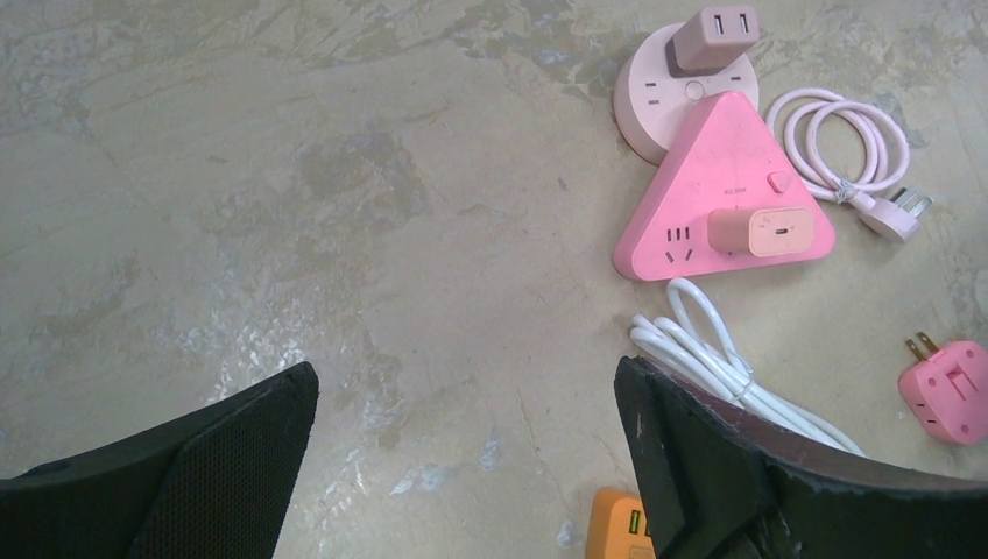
Would a rightward swipe starting at the pink plug seen at 945,383, as seen by the camera, head toward the pink square adapter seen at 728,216?

no

Sliding the pink square adapter away from the small plug seen at 890,218? Push it right or left, as the camera sees it?

left

If you had to nudge the orange power strip into the gripper's reach, which direction, left or right, in the camera frame would you nudge it?

left

To line the small plug seen at 890,218 up vertically with the orange power strip in the picture, must the small plug seen at 890,218 slide to the left?

yes

After a quarter turn clockwise of the image, which of the pink square adapter or the orange power strip lies closer to the right edge?

the pink square adapter

Reading the picture as a north-up map, is the pink square adapter further north than the orange power strip?

yes

